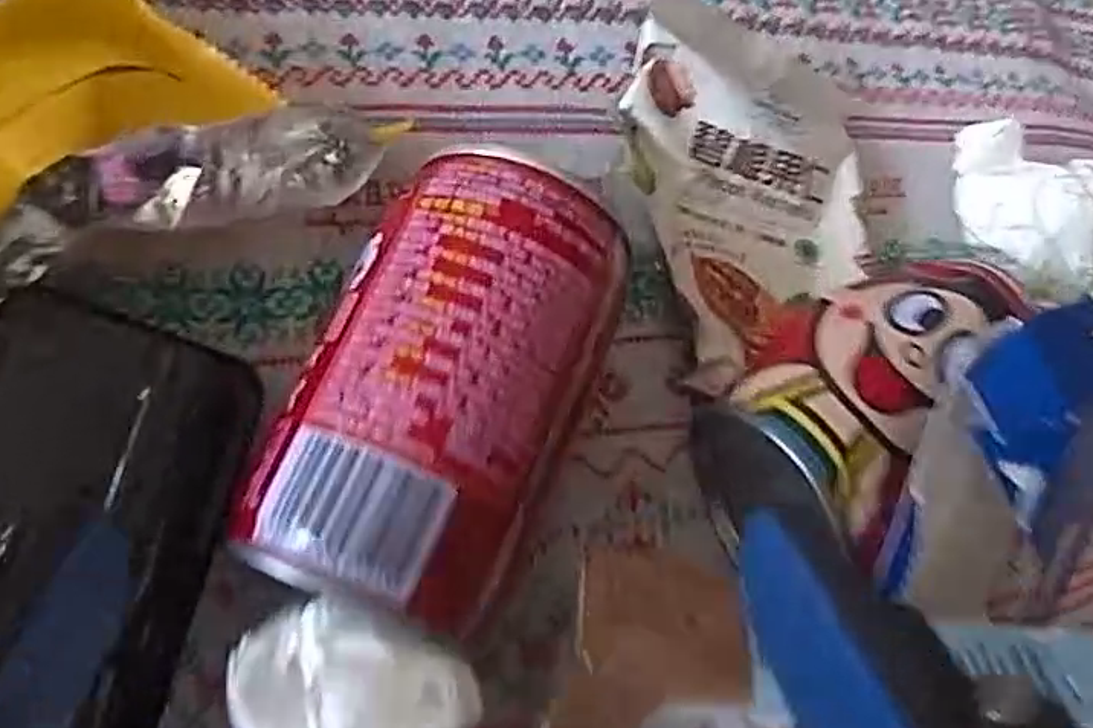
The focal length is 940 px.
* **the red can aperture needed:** 4 cm.
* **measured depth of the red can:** 14 cm.
